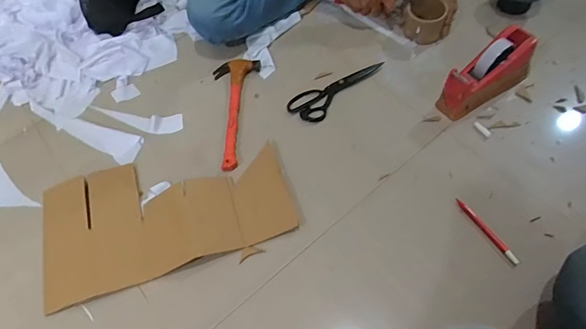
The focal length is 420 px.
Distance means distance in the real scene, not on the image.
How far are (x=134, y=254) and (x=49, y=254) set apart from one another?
148 mm

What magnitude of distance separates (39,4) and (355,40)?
802mm

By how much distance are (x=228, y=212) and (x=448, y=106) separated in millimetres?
466

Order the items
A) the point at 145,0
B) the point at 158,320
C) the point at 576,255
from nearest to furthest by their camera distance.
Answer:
the point at 576,255 → the point at 158,320 → the point at 145,0

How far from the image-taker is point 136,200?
77.7 cm

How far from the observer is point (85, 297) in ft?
2.258

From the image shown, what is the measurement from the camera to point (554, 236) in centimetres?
66.2

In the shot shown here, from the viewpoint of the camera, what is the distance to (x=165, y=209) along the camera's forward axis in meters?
0.746

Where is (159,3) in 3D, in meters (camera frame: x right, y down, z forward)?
(-0.324, -0.391, 1.019)

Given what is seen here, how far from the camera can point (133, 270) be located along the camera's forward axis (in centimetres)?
70.9

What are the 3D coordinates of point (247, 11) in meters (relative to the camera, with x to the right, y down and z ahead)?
(-0.099, -0.335, 0.919)

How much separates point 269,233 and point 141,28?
61.8cm

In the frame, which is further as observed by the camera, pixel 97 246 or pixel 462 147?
pixel 462 147

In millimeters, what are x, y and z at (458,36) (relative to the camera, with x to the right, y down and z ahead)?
(438, -339, 1116)

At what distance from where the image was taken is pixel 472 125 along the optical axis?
820 millimetres

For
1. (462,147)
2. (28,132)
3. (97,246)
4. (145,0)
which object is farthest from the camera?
(145,0)

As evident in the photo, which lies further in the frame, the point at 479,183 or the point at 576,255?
the point at 479,183

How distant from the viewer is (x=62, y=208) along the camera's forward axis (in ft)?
2.524

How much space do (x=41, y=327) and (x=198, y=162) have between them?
0.375 meters

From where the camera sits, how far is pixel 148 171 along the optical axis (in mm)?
819

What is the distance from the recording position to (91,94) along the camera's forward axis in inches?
36.90

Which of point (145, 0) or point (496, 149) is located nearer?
point (496, 149)

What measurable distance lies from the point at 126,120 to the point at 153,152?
105 mm
